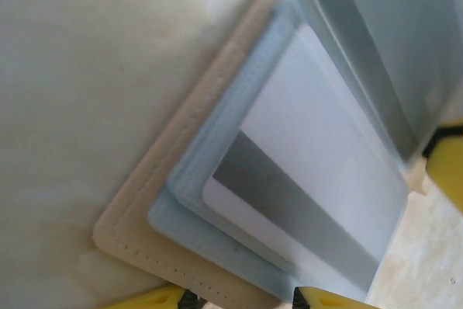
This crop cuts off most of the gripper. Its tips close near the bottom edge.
Query: Say how the jaws should travel, in their own frame, to arrive at the pale grey card at pixel 310,194. I need it in mm.
Result: 22 mm right; 25 mm up; 24 mm forward
Query: Say how the jaws should travel, in their own frame, to arrive at the card holder at pixel 128,229. I need it in mm.
Result: 30 mm left; 28 mm up; 4 mm back
